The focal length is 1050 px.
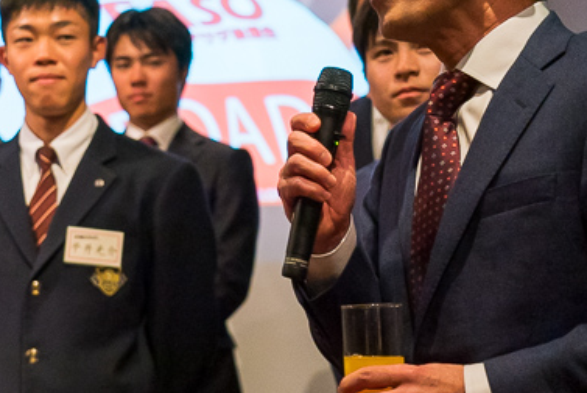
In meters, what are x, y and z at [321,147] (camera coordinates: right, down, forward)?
(0.04, -0.07, 1.41)

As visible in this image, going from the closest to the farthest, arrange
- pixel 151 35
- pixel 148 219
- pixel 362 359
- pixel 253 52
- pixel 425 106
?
1. pixel 362 359
2. pixel 425 106
3. pixel 148 219
4. pixel 151 35
5. pixel 253 52

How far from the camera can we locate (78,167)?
7.96ft

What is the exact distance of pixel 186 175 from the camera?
251cm

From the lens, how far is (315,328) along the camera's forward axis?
5.16 feet

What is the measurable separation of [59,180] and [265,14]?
2480mm

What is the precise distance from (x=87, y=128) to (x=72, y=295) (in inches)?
17.1

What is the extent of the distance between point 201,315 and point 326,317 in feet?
3.15

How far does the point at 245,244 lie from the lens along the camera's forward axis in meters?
3.29

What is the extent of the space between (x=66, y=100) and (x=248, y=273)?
3.35 feet

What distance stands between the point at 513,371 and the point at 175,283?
4.22ft

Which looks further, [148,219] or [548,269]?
[148,219]

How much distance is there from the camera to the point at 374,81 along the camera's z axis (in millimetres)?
2756

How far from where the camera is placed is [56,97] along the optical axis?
2475 millimetres

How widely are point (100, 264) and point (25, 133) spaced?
42 centimetres

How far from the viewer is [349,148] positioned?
1.51 meters

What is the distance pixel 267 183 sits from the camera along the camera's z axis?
4665 mm

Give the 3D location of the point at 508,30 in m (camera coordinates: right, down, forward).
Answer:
(0.31, -0.24, 1.51)

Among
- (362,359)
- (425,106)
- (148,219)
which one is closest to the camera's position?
(362,359)

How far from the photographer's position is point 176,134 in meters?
3.45

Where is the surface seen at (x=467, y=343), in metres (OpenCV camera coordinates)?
(0.22, 0.19, 1.37)

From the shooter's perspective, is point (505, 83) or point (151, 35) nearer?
point (505, 83)

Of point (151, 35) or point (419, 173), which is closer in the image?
point (419, 173)
